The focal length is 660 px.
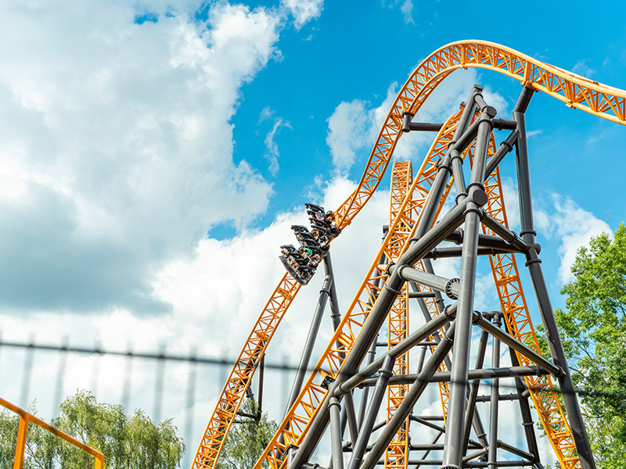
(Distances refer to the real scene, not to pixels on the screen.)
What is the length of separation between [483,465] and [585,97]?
7.91m

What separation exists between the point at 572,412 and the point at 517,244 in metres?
2.95

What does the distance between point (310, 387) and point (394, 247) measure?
10.8 ft

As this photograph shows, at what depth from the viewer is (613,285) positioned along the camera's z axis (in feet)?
65.8

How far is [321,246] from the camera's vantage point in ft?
75.0

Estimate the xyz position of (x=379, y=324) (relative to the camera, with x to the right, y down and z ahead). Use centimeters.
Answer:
(113, 155, 1136)

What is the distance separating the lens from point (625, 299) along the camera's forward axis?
19.8m

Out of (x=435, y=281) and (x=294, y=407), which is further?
(x=294, y=407)

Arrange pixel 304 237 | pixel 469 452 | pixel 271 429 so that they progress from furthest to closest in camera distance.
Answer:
pixel 271 429 → pixel 304 237 → pixel 469 452

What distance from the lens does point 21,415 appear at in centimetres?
507

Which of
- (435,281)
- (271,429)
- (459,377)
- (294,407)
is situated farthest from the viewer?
(271,429)

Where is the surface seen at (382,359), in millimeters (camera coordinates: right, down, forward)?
(1147, 2068, 11000)

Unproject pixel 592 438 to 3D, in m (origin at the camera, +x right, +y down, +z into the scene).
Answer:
(8.14, 5.93, 19.33)

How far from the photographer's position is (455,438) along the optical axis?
812 cm

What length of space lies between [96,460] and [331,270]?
16.6 metres

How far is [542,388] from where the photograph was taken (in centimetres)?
1392

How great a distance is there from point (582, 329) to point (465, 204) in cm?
1215

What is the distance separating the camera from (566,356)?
802 inches

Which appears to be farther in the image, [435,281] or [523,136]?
[523,136]

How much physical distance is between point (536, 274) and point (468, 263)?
131 inches

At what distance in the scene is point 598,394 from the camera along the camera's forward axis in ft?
29.7

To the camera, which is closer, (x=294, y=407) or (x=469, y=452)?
(x=294, y=407)

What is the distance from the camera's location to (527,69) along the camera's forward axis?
1347 centimetres
